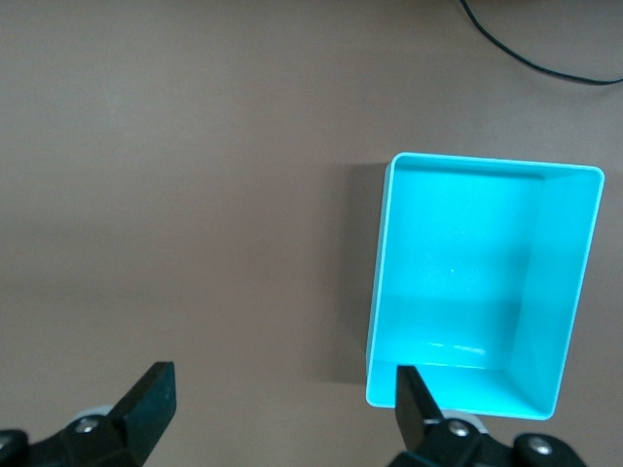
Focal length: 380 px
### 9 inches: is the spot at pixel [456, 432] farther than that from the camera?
nope

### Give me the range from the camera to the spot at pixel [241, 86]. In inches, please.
approx. 20.2 inches

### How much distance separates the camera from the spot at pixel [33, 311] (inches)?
approx. 22.8 inches

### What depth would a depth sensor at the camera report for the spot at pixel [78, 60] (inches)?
approx. 20.2 inches

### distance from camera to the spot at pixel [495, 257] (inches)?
approx. 21.4 inches

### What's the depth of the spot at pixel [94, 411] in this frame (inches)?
approx. 23.9 inches

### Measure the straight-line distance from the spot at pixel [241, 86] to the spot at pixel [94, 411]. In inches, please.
approx. 22.1 inches

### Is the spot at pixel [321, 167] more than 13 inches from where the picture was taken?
yep

